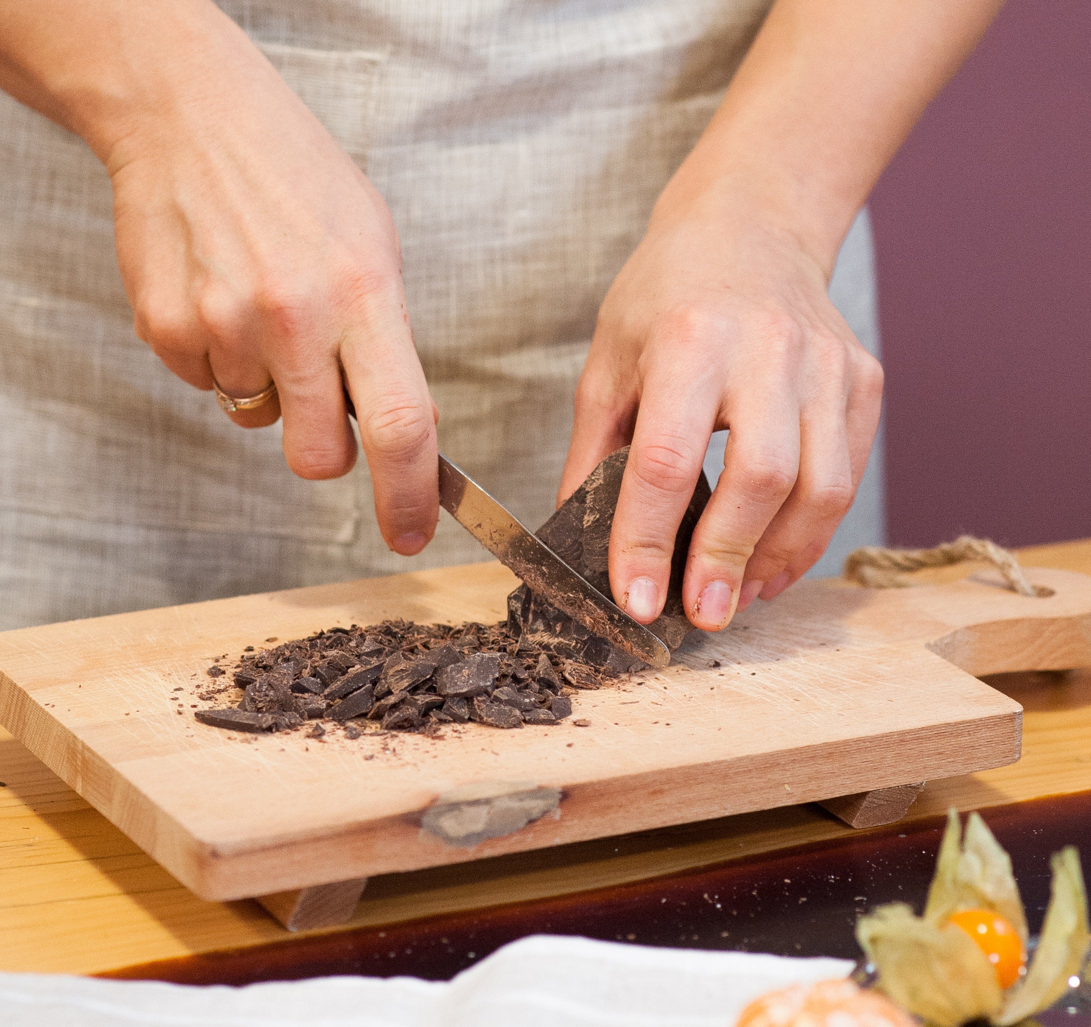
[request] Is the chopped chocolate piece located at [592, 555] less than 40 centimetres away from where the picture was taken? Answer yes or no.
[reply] No.
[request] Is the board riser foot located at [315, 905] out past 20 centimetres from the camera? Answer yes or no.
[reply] Yes.
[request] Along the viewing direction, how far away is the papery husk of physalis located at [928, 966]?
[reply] ~42.4 centimetres.
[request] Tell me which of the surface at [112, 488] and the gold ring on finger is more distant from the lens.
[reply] The surface at [112, 488].
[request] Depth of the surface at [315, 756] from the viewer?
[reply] ~54.9 centimetres.
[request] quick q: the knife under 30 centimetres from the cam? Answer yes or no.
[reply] No.
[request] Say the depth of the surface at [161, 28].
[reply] ~62.9 centimetres.
